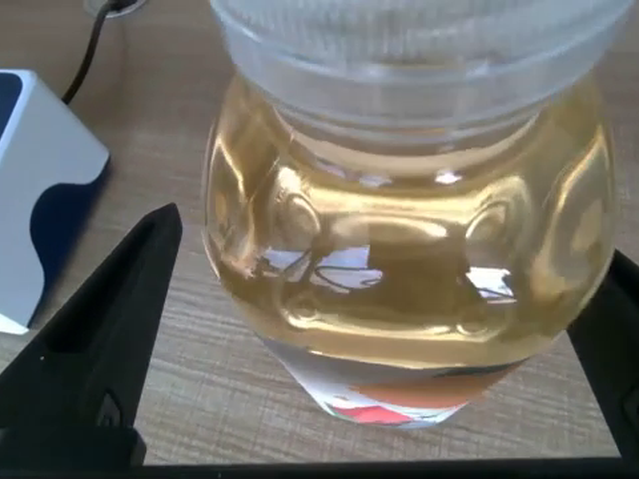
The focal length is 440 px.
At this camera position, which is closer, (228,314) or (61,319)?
(61,319)

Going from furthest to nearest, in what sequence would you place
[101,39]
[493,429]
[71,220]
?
[101,39]
[71,220]
[493,429]

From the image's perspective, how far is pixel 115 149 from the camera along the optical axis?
25.8cm

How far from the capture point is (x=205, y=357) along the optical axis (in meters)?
0.196

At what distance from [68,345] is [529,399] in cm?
17.0

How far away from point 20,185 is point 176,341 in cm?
9.8

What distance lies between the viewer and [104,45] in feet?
1.001

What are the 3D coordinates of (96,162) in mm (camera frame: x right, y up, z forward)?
(-122, 42, 236)

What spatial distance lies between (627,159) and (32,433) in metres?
0.267

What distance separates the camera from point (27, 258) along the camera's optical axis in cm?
19.7

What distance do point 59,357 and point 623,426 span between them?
105 mm

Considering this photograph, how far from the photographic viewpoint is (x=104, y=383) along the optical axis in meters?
0.076

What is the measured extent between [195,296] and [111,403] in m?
0.136

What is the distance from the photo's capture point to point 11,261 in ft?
0.623

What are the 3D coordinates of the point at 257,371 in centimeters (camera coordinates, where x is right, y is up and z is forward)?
(-2.7, -5.8, 19.1)

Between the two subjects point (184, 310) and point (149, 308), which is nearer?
point (149, 308)

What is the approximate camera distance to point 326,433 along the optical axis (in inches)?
6.97

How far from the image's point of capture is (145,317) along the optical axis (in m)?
0.094

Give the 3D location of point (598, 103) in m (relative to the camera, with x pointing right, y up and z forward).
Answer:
(0.151, 0.074, 0.235)

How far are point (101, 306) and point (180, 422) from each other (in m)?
0.119

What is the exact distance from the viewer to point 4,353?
0.674 ft

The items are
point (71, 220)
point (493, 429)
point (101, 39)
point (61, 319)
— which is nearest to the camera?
point (61, 319)
